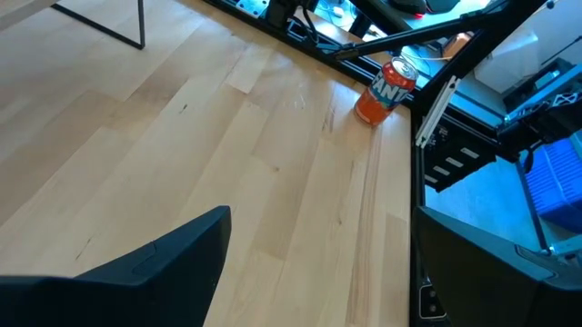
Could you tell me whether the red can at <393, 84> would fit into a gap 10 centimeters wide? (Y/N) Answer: Y
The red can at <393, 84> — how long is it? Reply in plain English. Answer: The overall length of the red can at <393, 84> works out to 12.4 centimeters.
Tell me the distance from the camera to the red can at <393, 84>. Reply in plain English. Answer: In camera coordinates, the red can at <393, 84> has a depth of 49.4 centimeters.
